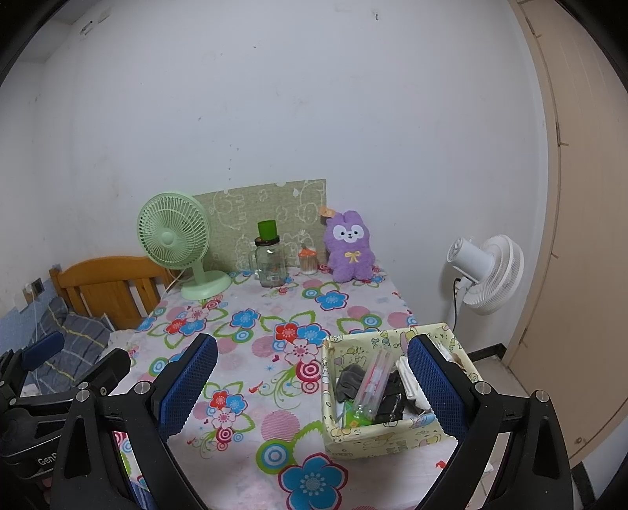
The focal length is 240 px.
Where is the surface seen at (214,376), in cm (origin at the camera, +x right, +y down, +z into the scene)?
(-18.1, 19.8, 38.9)

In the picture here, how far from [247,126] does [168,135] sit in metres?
0.281

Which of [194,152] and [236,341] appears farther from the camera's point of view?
[194,152]

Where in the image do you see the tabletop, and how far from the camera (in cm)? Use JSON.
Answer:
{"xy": [251, 334], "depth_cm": 50.1}

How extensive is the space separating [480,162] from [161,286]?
4.365 ft

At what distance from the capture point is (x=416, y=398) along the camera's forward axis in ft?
0.770

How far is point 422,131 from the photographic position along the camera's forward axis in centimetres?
64.6

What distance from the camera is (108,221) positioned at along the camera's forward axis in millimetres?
710

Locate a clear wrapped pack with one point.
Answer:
[371, 387]

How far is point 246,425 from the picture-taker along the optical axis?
0.296 m

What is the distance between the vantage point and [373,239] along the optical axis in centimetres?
79.6

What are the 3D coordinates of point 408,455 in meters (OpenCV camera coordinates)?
(0.125, 0.243, 0.227)

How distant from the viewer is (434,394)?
0.262 ft

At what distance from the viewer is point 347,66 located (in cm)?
55.6

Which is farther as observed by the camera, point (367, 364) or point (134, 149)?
point (134, 149)

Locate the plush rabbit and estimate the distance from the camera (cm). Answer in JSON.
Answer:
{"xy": [350, 247], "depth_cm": 67.4}

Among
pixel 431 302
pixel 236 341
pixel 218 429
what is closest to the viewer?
pixel 218 429

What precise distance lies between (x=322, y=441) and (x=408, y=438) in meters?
0.122

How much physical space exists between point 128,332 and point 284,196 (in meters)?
0.706

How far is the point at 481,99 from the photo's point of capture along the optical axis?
1.881 feet

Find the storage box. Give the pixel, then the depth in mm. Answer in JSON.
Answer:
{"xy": [377, 436], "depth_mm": 193}
